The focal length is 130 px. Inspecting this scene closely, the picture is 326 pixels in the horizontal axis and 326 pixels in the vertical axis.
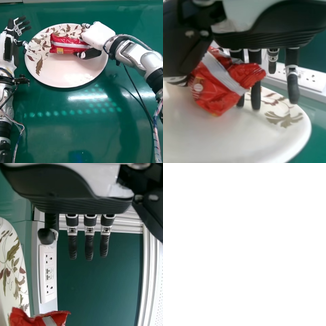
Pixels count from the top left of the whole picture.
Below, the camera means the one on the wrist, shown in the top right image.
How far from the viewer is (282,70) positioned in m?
0.444

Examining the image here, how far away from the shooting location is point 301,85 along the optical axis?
0.358m

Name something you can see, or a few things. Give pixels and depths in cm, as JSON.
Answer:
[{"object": "socket strip", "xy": [310, 80], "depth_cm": 36.8}]

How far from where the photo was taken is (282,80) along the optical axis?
0.403 meters

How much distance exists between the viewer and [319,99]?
31.1 cm

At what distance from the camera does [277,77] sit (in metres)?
0.421

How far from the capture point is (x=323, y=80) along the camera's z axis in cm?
34.8
